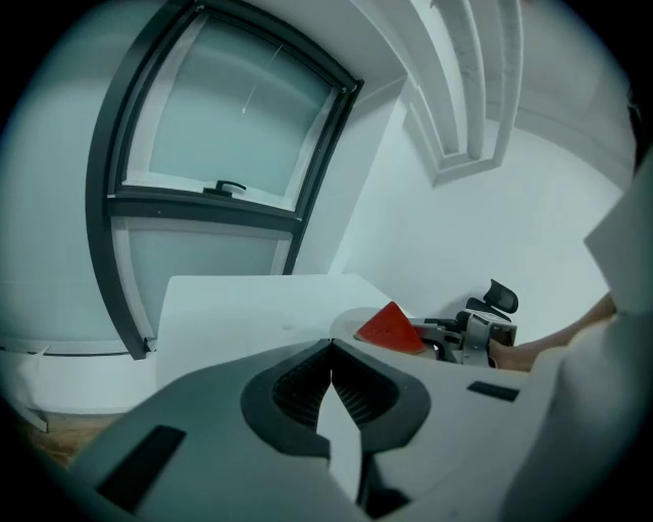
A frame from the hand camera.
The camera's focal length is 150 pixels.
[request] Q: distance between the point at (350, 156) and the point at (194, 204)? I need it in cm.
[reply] Straight line: 65.6 centimeters.
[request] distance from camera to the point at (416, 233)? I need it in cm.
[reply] Its depth is about 125.0 centimeters.
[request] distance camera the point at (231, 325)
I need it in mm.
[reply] Estimated at 277 millimeters.
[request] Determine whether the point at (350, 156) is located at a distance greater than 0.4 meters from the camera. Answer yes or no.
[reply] yes
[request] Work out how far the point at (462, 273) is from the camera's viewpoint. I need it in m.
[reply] Estimated at 1.009 meters.
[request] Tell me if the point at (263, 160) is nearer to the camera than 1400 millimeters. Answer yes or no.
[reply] yes
